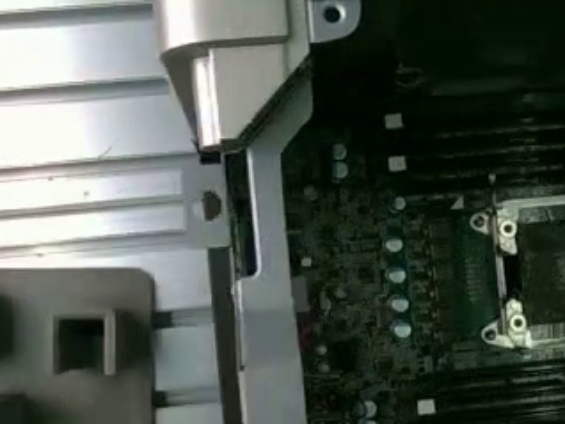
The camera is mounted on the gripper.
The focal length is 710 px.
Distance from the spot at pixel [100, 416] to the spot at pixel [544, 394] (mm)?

About 219 mm.

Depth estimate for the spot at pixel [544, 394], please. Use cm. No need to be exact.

About 34 cm.

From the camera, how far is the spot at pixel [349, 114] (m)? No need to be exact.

About 0.35 m.

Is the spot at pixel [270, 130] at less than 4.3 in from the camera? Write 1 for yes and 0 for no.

0

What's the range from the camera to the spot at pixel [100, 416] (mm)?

About 343 mm.

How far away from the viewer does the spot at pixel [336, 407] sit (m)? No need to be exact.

About 0.33 m.

